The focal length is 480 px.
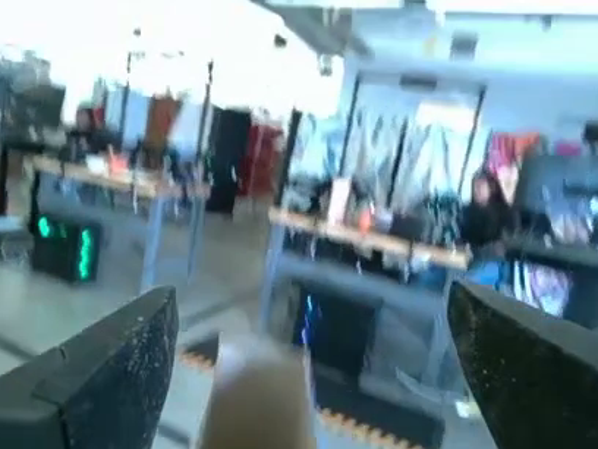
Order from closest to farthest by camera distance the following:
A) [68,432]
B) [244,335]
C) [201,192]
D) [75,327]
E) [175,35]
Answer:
1. [68,432]
2. [75,327]
3. [244,335]
4. [201,192]
5. [175,35]

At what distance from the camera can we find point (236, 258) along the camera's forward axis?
15.567ft

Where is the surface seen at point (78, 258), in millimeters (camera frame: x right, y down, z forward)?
(-1638, 255, 3381)

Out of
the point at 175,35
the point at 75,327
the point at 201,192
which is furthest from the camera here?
the point at 175,35

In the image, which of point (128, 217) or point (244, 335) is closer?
point (244, 335)

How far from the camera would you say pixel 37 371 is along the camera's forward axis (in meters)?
0.063

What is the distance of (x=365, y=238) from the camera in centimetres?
291.1

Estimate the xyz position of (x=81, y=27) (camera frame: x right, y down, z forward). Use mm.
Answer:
(-1889, -1711, 3961)

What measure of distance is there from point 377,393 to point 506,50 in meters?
2.731

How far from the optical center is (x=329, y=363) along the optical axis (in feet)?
9.571

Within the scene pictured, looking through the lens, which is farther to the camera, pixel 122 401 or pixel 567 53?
pixel 567 53

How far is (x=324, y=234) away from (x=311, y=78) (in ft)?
4.726

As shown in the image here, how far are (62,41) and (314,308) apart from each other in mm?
3269

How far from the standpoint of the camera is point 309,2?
3985mm

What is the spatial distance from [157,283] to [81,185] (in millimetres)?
1008

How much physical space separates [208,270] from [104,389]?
4515 mm

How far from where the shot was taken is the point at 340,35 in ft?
13.006

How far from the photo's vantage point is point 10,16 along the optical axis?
12.917 feet

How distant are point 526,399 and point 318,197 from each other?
125.14 inches

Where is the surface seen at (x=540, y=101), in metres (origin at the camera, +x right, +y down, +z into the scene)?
(1.701, -0.868, 3.525)

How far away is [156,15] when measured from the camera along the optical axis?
386.0 centimetres

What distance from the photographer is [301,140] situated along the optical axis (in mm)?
3432

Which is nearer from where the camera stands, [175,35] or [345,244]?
[345,244]
